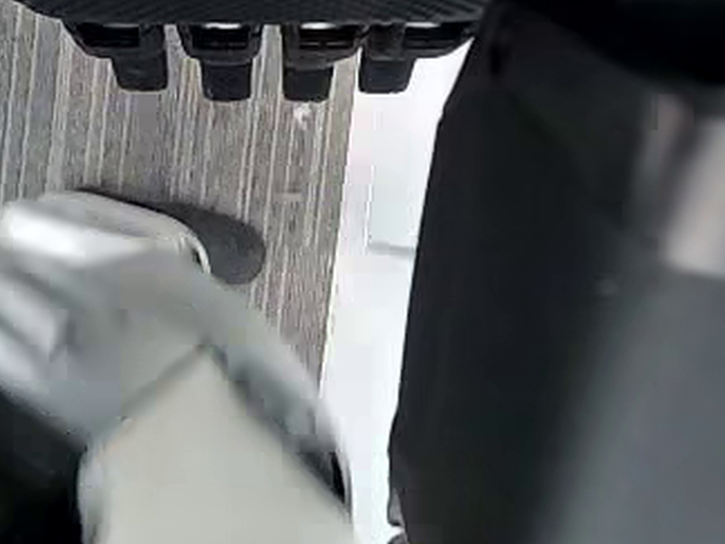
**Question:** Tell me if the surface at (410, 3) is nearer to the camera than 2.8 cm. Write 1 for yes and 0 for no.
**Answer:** 0

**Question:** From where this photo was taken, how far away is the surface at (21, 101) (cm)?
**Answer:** 53.1

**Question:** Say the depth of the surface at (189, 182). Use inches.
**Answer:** 22.9

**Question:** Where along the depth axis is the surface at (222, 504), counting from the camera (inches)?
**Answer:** 4.6

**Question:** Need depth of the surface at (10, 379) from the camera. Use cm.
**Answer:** 12.2

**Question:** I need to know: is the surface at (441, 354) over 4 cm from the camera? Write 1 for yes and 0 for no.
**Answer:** 1

